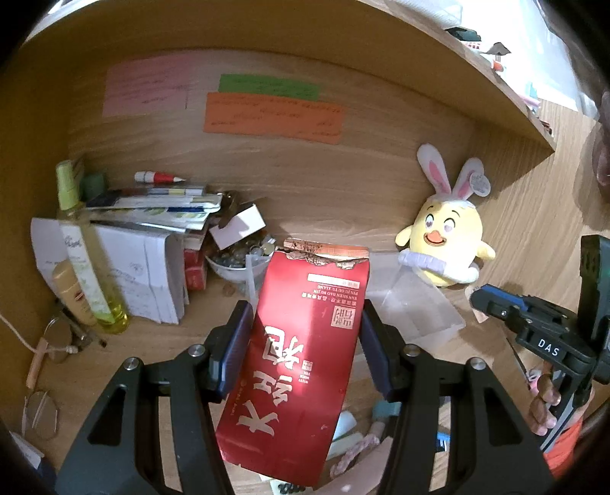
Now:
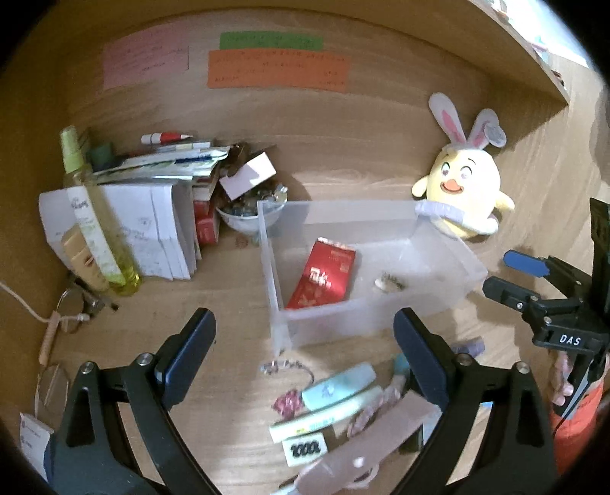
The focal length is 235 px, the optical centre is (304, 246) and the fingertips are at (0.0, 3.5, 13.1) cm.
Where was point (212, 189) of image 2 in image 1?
[203, 239]
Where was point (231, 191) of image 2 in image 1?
[221, 241]
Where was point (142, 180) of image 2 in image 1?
[136, 226]
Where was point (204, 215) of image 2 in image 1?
[193, 263]
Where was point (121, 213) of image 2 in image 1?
[114, 255]
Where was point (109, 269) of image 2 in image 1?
[99, 308]
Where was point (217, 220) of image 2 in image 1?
[206, 267]
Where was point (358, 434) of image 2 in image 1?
[340, 475]
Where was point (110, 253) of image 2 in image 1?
[101, 292]
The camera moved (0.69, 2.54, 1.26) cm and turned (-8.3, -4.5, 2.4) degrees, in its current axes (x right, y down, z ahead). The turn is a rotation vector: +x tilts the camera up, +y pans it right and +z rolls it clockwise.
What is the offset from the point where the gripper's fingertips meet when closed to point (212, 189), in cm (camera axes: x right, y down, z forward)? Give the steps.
Same point in image 1: (203, 239)
Lens distortion: too large to triangulate
Depth by eye ~ 28.0 cm
Right of the camera ~ -11.9 cm
Down from the camera ~ -7.3 cm
From the fingertips = (right, down, depth) - fingertips = (-11.9, -7.3, 28.0) - (0.0, 3.5, 13.1) = (-11.9, -10.8, 14.9) cm
Between the fingers? no
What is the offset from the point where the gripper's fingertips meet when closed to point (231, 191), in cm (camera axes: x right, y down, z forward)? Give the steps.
Same point in image 1: (221, 241)
Lens distortion: too large to triangulate
Depth by eye ~ 29.7 cm
Right of the camera ~ -9.7 cm
Down from the camera ~ -7.4 cm
From the fingertips = (right, down, depth) - fingertips = (-9.7, -7.4, 29.7) - (0.0, 3.5, 13.1) = (-9.7, -10.9, 16.6) cm
Between the fingers? no
